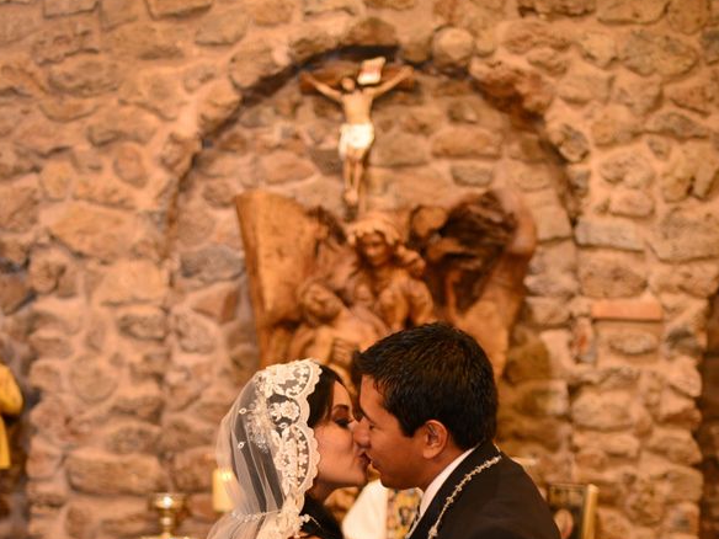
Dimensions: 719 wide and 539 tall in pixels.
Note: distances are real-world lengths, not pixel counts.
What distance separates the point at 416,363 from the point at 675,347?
10.7ft

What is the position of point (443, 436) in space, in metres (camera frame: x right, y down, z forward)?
(0.16, 0.31, 2.08)

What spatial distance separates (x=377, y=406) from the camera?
2.11 m

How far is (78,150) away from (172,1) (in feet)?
2.73

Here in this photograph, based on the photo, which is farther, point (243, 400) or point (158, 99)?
point (158, 99)

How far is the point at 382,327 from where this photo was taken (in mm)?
4753

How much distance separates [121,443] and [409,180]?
1.81 metres

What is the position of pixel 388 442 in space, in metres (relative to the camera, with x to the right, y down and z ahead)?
(0.05, 0.33, 2.12)

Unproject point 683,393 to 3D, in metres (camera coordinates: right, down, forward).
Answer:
(1.44, 0.55, 5.01)

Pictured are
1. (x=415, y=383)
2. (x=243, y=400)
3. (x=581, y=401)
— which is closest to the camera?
(x=415, y=383)

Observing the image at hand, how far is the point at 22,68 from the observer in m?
5.46

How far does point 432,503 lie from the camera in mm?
2078

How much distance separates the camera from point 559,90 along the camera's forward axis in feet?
16.9

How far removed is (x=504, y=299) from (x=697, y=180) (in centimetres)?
105

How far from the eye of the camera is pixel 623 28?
5.23 m

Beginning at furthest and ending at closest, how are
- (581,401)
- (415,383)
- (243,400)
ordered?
(581,401) → (243,400) → (415,383)

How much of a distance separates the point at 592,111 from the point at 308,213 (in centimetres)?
138

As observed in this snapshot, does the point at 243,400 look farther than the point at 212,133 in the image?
No

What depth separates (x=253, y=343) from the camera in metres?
5.31

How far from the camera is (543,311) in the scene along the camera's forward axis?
5.24 m

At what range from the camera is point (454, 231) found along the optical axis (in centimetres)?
502

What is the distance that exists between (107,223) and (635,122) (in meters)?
2.48
